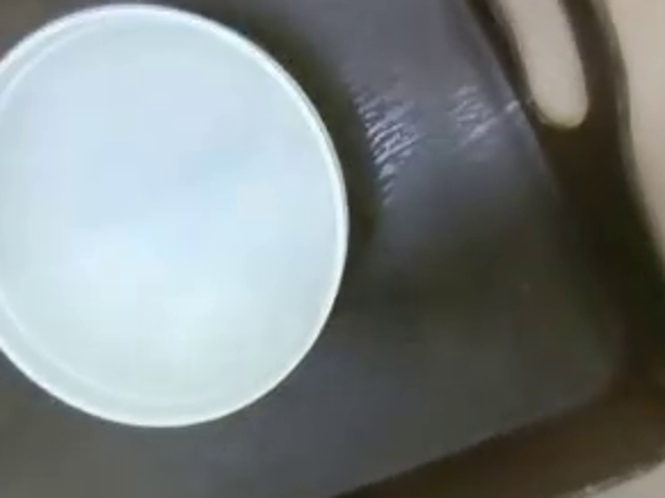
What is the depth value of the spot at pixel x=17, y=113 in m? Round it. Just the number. 0.25
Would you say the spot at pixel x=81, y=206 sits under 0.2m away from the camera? No
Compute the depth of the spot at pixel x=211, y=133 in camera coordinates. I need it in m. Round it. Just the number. 0.24
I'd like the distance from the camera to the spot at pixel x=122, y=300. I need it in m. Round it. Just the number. 0.26
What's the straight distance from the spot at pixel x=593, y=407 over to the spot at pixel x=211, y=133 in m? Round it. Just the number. 0.15
